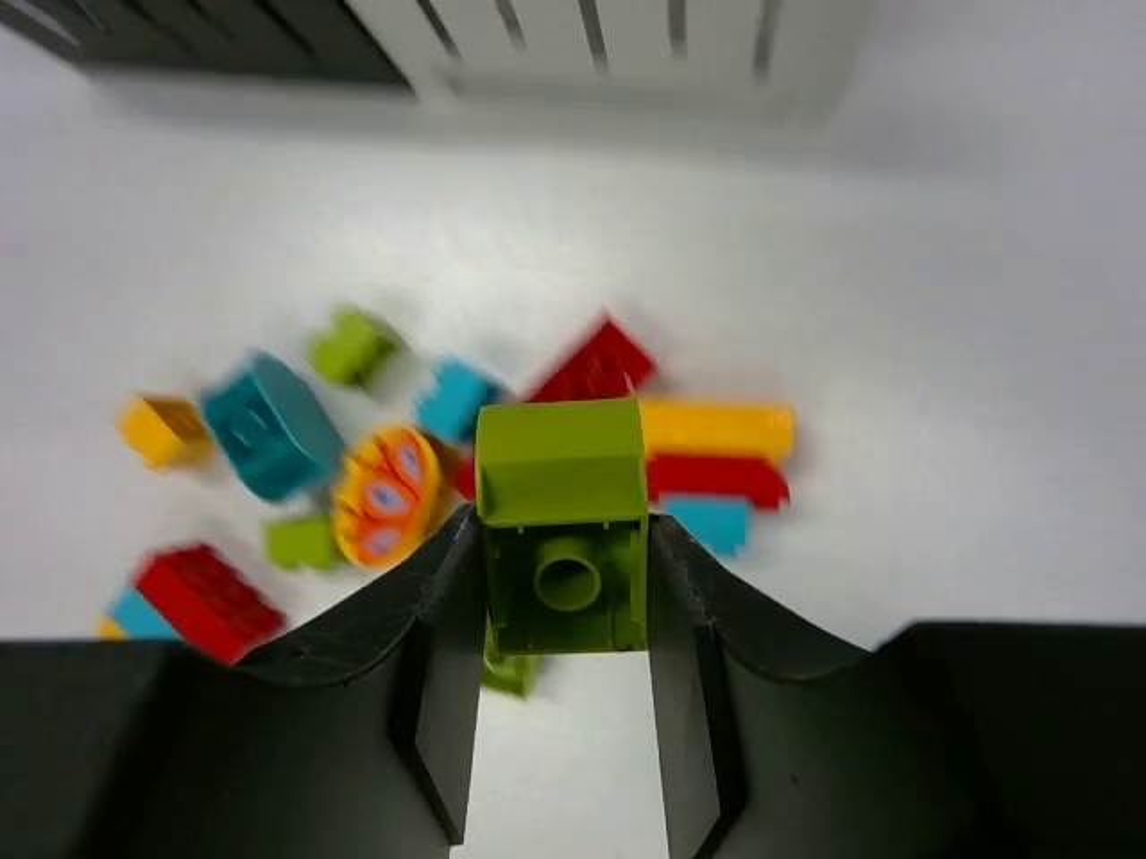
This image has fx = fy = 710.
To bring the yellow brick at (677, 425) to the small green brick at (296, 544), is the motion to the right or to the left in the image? Left
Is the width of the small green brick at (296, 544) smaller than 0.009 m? Nope
